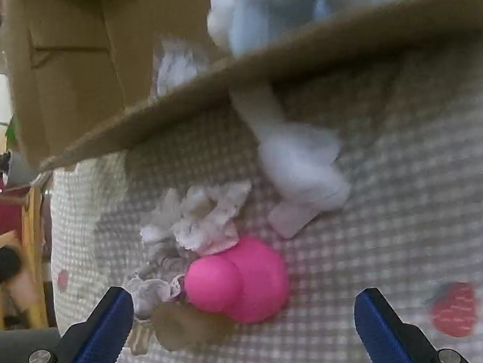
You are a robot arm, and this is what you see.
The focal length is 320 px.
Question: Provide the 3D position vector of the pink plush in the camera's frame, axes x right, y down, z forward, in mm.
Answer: (-1, 33, 137)

